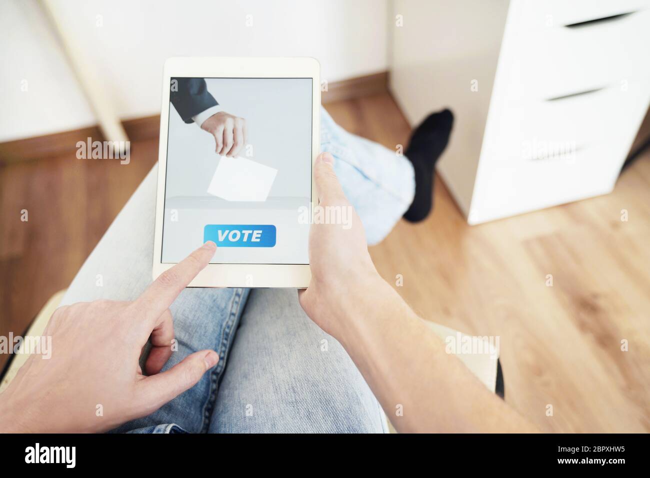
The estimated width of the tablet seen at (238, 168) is 13cm.
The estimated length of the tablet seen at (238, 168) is 20cm.
